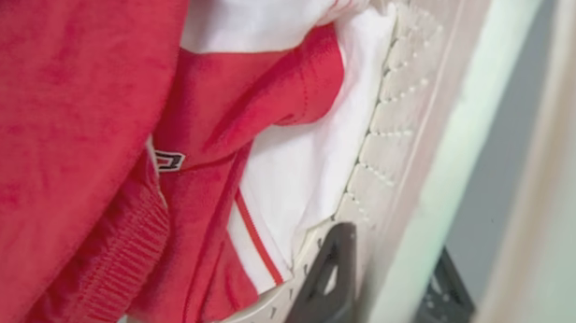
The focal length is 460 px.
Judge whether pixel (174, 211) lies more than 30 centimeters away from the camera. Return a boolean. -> False
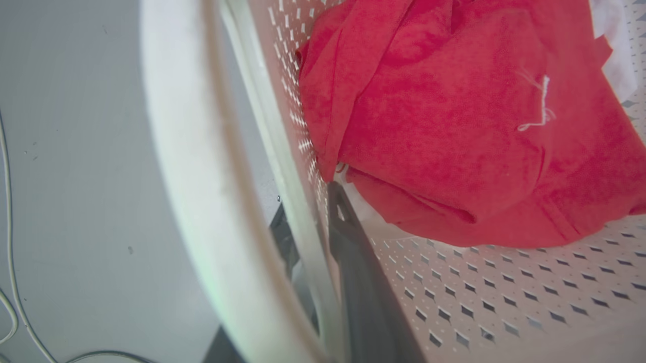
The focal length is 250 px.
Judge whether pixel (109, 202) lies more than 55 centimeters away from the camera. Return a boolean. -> False
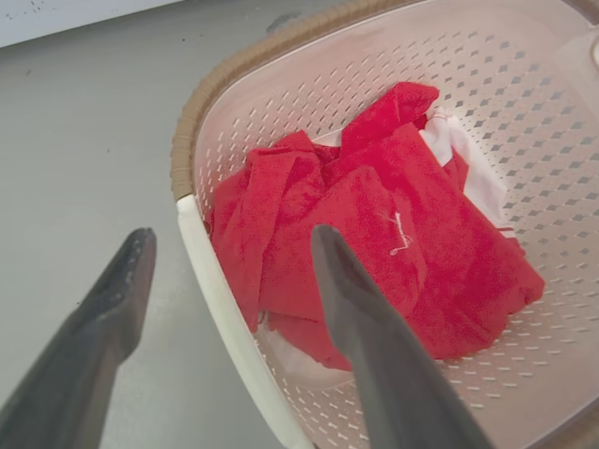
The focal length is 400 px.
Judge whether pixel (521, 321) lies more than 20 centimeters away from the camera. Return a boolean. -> True
